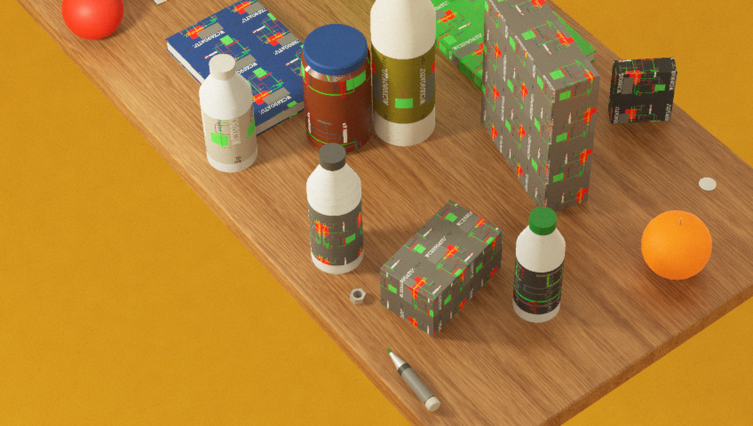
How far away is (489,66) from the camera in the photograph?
2250mm

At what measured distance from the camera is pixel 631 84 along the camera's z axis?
7.517 ft

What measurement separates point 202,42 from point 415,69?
333mm

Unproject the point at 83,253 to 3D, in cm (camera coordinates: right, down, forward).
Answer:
(-52.6, 7.3, 342.9)

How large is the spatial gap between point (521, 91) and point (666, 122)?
0.832ft

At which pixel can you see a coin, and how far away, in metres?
(707, 184), 2.274 metres

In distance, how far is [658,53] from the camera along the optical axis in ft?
12.240

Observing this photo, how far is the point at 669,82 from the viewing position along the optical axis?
229.3cm

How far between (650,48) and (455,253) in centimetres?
171.4

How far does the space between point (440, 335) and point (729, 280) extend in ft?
1.115

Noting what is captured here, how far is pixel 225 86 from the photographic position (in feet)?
7.251

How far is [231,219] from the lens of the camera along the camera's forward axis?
2.258m

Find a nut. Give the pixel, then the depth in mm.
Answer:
(358, 293), 2175 mm

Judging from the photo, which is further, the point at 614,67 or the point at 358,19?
the point at 358,19

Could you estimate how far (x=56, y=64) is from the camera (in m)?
3.741

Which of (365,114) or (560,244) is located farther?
(365,114)

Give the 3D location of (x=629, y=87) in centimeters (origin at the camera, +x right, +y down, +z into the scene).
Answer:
(30.4, -15.1, 229.5)

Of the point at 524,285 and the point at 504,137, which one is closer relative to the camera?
the point at 524,285

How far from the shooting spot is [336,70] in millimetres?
2206
